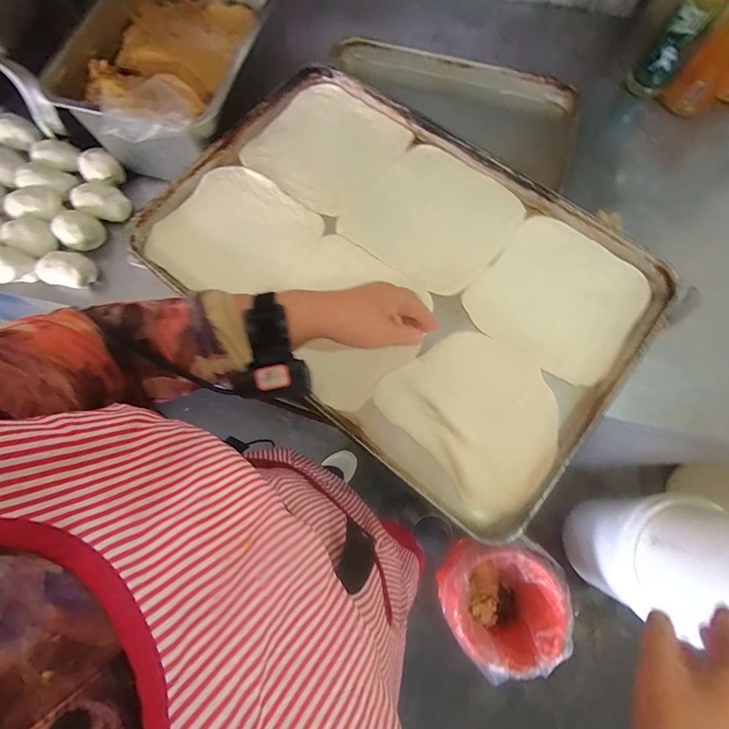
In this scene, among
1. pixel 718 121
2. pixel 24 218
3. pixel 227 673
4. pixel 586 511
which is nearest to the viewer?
pixel 227 673

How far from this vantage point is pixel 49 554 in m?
0.159

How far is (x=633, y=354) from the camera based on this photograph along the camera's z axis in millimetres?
432

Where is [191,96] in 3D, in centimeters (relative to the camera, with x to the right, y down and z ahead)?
(-23.2, -35.8, 50.5)

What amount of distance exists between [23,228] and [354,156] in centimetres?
52.1

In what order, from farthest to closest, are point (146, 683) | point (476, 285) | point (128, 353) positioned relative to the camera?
1. point (476, 285)
2. point (128, 353)
3. point (146, 683)

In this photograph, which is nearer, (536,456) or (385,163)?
(536,456)

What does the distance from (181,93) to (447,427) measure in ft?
1.797

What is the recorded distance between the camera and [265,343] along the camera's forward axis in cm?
34.3

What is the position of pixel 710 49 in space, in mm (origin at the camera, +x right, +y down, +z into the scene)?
(533, -485, 581)

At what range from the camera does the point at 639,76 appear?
653 millimetres

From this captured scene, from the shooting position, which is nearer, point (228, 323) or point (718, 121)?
point (228, 323)

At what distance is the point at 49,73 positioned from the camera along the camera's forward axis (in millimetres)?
521

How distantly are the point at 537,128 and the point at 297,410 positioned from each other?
0.601 metres

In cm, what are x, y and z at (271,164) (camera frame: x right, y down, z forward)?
(-13.4, -28.8, 54.4)

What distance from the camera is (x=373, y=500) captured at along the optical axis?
4.243 ft

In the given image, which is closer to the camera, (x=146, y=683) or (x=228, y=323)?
(x=146, y=683)

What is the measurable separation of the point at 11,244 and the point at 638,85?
1.070 metres

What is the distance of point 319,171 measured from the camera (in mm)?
546

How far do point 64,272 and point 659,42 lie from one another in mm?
990

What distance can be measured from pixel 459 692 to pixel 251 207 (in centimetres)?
135.6

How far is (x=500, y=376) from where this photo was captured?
447 mm

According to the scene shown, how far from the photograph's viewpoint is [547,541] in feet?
3.983
